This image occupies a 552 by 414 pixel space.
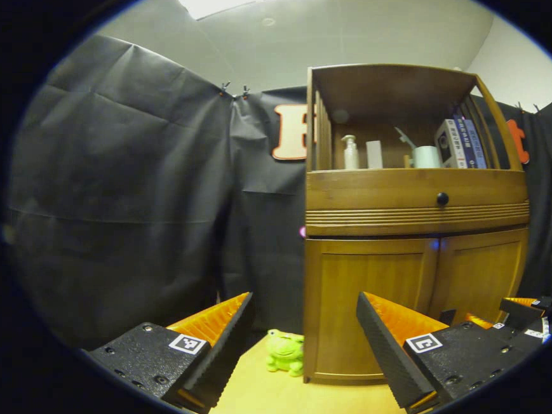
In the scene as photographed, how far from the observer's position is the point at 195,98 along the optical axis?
66.7cm

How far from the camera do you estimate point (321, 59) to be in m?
1.64

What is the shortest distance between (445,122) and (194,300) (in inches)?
43.10

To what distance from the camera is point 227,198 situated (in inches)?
30.33

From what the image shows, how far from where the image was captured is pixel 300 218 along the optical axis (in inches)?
30.67

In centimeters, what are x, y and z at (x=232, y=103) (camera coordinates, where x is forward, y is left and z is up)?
(91.2, 24.7, 59.6)

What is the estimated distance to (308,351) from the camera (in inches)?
15.58

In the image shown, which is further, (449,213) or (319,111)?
(319,111)

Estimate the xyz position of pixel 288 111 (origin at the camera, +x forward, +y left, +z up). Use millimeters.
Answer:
(897, -48, 531)

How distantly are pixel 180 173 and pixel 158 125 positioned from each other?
20.1 centimetres

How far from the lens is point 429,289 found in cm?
29.5

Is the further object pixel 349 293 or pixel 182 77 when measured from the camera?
pixel 182 77

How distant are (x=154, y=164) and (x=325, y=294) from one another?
0.60 m

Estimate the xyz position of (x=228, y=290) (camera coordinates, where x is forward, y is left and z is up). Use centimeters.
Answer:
(71.3, 19.1, -36.3)

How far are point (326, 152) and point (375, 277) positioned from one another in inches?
19.24

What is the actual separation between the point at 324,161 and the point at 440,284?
519mm

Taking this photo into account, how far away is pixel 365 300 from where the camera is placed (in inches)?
4.97

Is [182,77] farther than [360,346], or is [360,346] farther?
[182,77]

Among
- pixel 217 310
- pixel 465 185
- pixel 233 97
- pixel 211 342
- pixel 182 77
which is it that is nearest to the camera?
pixel 211 342

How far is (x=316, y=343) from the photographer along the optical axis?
389mm

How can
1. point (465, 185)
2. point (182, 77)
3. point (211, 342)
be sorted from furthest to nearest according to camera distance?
point (182, 77) → point (465, 185) → point (211, 342)

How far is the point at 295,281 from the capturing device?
753mm

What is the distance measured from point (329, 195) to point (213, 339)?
1.150ft
